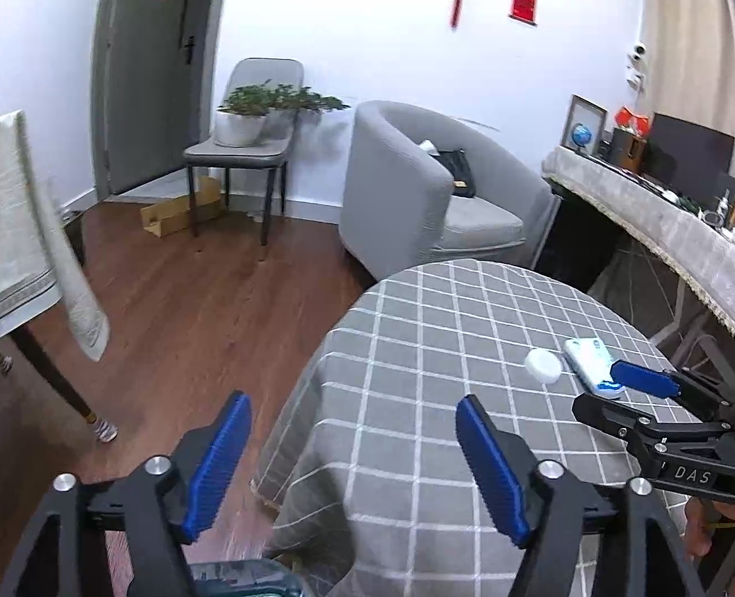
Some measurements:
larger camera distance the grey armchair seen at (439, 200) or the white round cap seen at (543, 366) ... the grey armchair
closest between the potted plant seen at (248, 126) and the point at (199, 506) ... the point at (199, 506)
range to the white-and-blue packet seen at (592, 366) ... 29.8 cm
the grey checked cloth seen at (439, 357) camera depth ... 29.8 cm
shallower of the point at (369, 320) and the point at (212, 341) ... the point at (369, 320)
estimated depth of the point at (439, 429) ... 23.3 cm
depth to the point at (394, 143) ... 97.0 cm
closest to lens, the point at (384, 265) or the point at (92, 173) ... the point at (384, 265)
